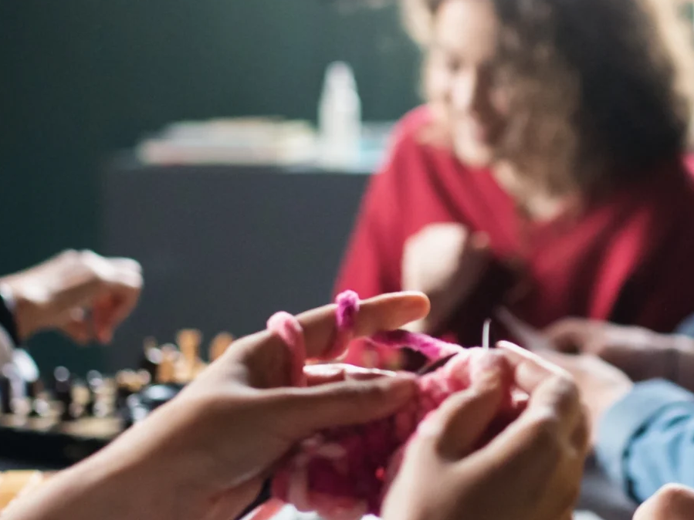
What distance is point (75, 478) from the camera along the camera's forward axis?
0.81 m

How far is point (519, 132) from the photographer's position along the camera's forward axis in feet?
8.51

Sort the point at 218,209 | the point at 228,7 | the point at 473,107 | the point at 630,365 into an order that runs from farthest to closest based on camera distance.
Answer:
the point at 228,7 > the point at 218,209 > the point at 473,107 > the point at 630,365

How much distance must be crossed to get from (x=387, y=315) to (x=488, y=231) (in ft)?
6.16

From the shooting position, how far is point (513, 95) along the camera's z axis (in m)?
2.57

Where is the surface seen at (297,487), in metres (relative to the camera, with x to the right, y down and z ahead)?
(-0.03, 0.14, 0.82)

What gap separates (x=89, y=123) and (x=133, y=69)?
0.72 ft

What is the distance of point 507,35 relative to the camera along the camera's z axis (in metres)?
2.55

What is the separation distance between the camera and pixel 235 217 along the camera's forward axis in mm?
3420

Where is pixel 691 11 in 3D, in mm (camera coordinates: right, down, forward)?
(878, -634, 3511)

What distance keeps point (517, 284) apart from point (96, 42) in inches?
83.4

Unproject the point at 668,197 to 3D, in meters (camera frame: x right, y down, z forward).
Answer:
(0.61, -0.12, 2.63)

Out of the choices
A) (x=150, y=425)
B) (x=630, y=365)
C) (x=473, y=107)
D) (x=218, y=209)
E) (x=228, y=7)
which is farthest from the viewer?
(x=228, y=7)

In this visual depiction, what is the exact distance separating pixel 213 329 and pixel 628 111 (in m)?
1.30

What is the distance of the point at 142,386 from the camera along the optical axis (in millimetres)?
1857

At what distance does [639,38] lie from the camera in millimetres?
2627

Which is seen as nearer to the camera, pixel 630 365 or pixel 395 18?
pixel 630 365

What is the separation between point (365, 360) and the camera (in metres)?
1.16

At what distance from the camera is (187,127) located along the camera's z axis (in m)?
3.91

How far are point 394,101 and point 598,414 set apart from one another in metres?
2.59

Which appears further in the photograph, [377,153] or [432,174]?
[377,153]

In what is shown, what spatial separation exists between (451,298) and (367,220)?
0.61 metres

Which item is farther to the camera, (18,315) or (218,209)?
(218,209)
